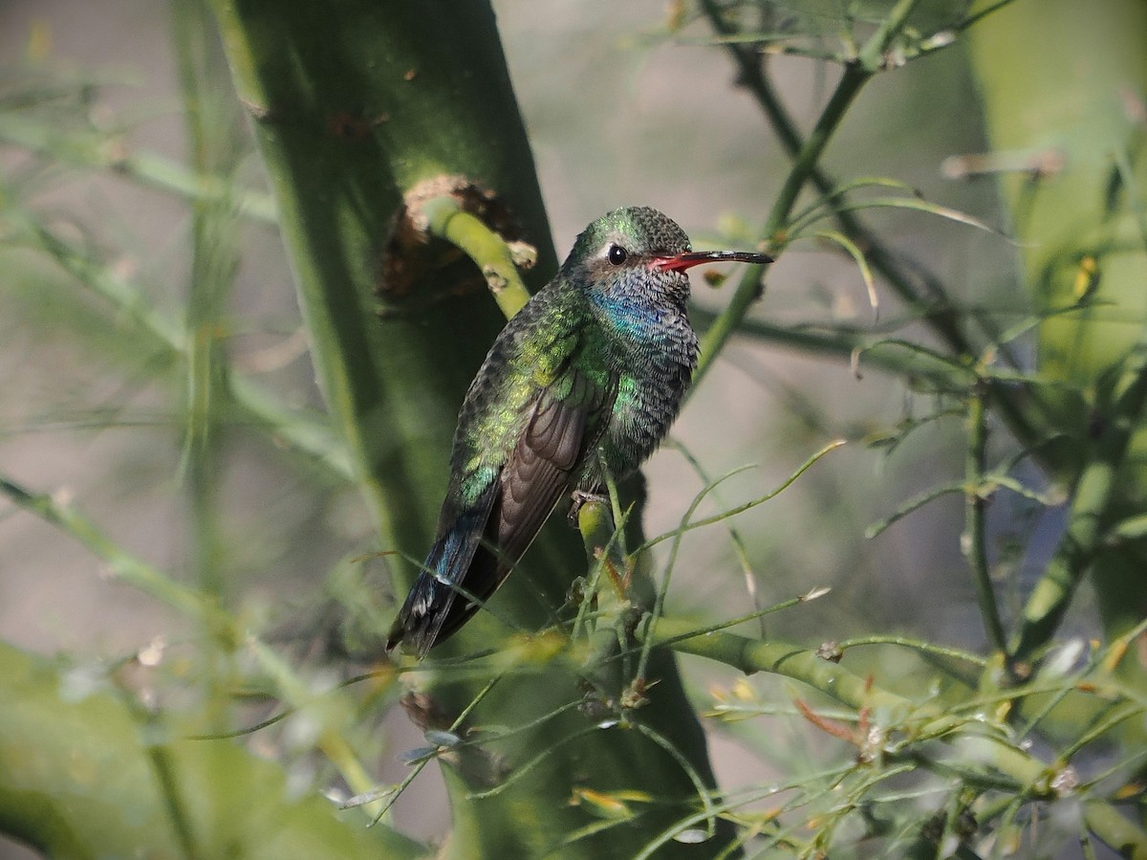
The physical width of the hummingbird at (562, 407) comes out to 3 cm.
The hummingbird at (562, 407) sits 29 cm from the camera.
